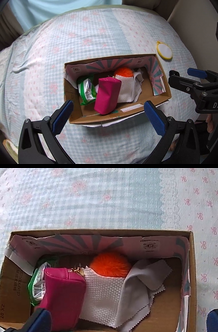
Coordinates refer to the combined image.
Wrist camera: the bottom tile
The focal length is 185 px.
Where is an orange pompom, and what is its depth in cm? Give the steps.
Position in the image: (110, 264)
Edges: (91, 262), (131, 265)
Size in the image = √((131 − 91)² + (265 − 262)²) = 40 px
Actual size ≈ 6.5 cm
Depth = focal length × actual size / size in the image = 185 × 6.5 / 40 = 30.1 cm
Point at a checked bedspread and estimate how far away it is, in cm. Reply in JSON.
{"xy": [97, 172], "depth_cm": 41.8}
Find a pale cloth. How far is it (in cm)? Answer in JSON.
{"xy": [142, 290], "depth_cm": 30.0}
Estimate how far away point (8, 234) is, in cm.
42.9
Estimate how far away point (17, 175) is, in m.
0.505
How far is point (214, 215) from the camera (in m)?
0.334
